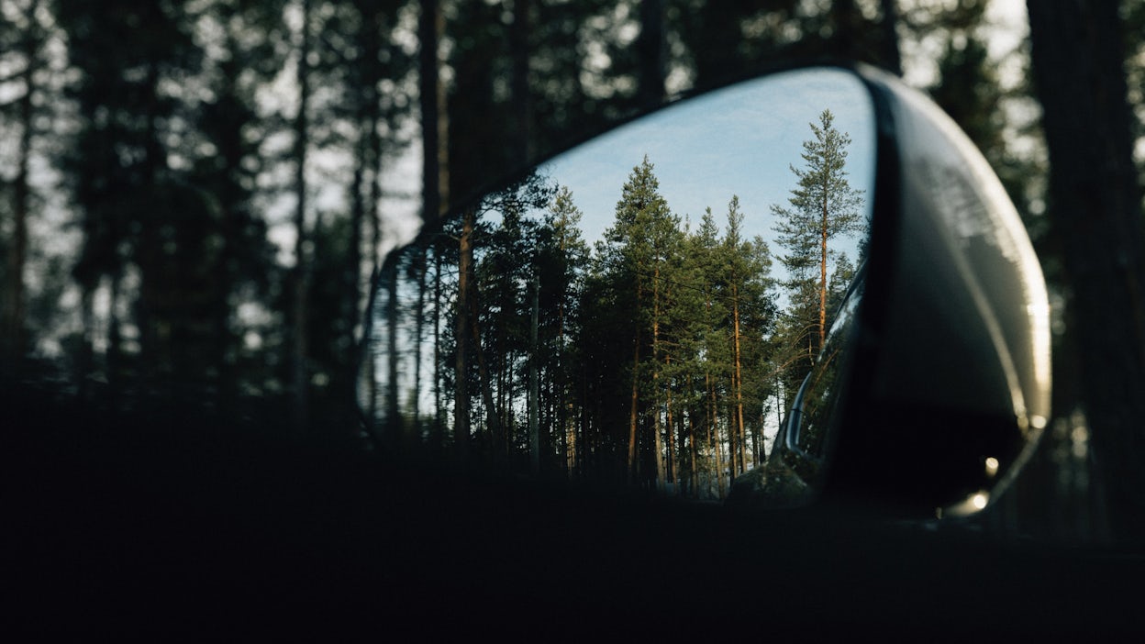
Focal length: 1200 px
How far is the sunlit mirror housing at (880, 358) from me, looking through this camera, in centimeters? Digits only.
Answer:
35.5
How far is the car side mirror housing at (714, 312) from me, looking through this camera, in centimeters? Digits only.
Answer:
39.8
